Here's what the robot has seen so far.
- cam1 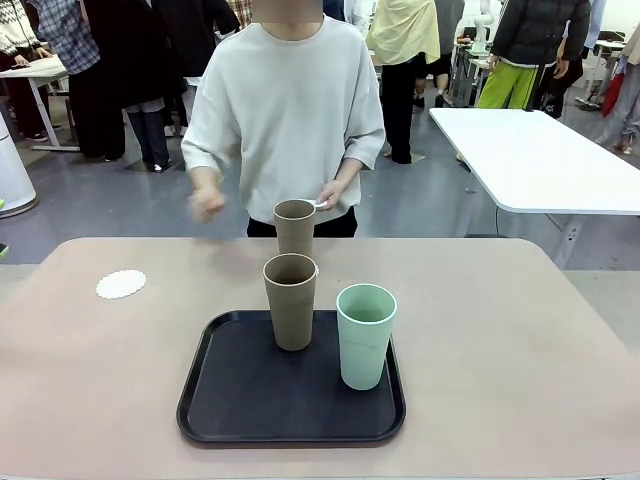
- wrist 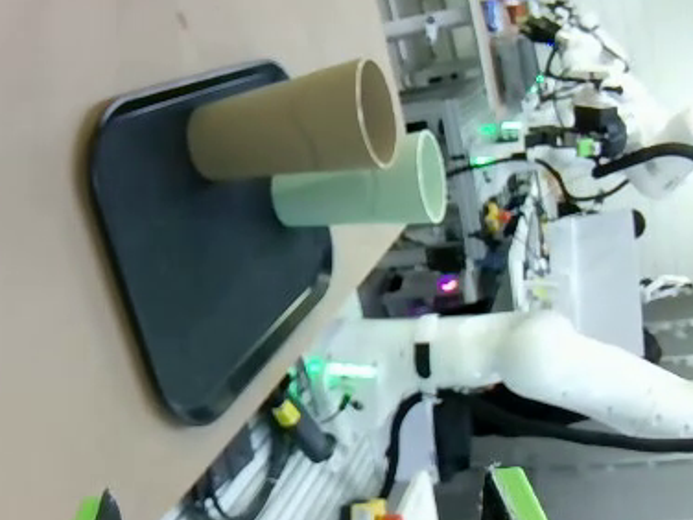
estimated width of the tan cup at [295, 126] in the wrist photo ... 2.8 in.
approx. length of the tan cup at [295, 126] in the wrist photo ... 6.8 in.
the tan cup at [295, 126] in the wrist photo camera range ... 19.4 in.
